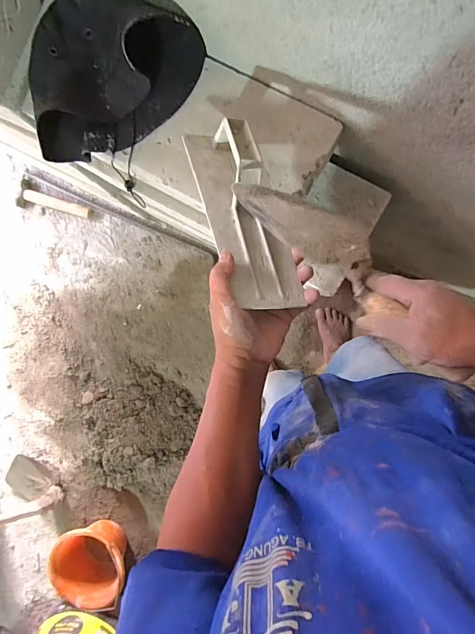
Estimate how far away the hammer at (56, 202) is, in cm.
130.0
